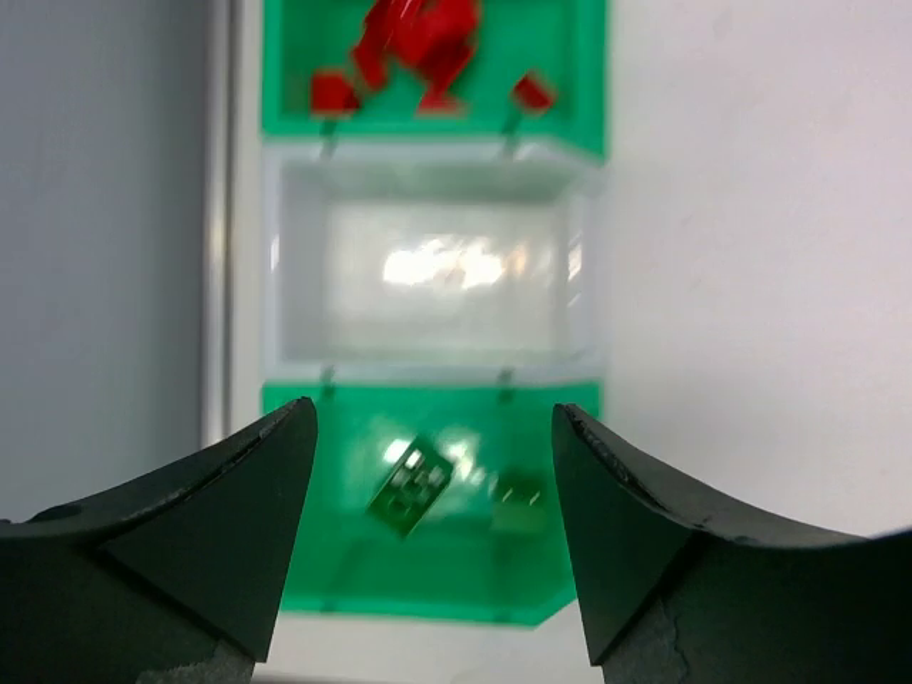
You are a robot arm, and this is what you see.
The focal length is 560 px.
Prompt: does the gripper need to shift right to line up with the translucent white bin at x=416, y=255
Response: no

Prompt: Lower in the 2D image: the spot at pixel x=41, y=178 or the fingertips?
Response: the fingertips

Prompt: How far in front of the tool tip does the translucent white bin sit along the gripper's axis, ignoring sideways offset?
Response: around 184 mm

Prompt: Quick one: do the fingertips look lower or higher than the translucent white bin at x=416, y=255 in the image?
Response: lower

